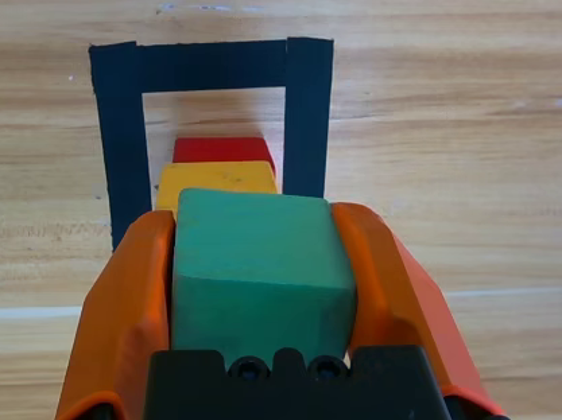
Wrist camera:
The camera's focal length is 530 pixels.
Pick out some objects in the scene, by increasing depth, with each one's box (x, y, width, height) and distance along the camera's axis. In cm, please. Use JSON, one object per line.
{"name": "yellow block", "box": [156, 162, 122, 56], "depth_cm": 18.1}
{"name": "red block", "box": [173, 137, 102, 37], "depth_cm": 22.6}

